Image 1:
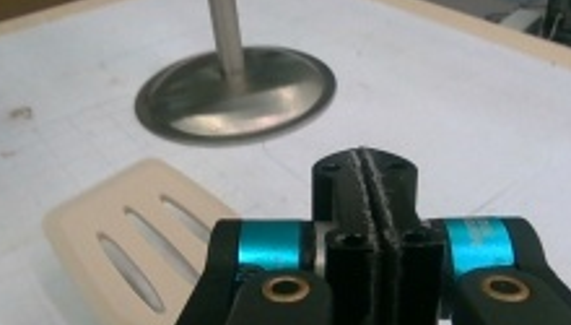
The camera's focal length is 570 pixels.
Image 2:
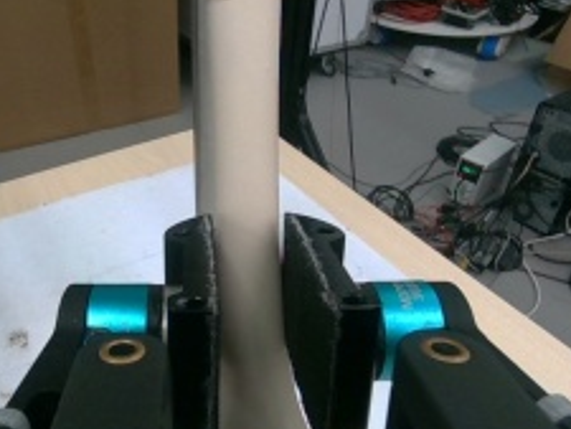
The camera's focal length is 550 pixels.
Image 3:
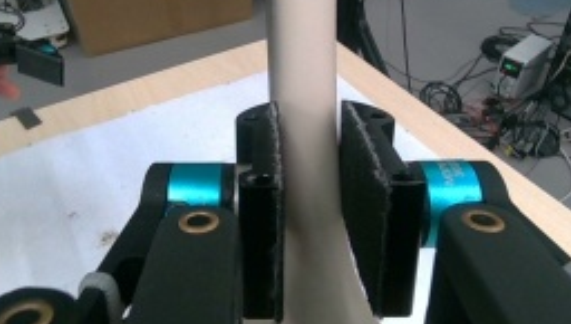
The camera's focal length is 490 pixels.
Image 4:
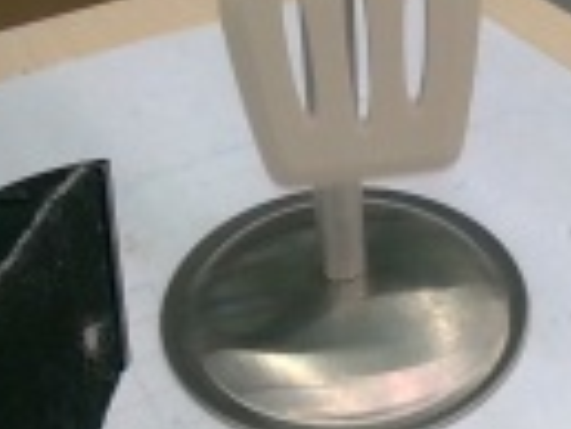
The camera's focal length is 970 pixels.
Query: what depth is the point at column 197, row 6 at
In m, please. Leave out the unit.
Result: 0.646
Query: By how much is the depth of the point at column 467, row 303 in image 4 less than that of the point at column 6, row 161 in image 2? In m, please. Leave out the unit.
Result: 1.442
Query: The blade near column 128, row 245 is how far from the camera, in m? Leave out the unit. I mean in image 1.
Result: 0.245
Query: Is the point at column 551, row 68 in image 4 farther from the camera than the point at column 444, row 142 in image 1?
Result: yep
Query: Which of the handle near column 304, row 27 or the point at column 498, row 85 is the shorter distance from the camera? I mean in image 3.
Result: handle near column 304, row 27
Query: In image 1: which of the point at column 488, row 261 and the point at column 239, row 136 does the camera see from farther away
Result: point at column 239, row 136
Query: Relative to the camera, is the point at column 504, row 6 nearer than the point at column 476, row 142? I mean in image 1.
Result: nope
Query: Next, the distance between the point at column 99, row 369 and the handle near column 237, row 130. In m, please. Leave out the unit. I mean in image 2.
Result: 0.049
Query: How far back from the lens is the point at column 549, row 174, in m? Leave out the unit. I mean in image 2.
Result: 1.645
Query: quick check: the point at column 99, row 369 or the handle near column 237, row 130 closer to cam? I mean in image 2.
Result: point at column 99, row 369
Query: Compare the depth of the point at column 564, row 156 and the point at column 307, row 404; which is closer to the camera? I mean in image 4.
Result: point at column 307, row 404
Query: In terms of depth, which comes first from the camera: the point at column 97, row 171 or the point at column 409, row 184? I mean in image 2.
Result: point at column 97, row 171
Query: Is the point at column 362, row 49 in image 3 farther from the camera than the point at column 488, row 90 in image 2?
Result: nope
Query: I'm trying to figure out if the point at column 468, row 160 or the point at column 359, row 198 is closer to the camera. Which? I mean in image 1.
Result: point at column 359, row 198
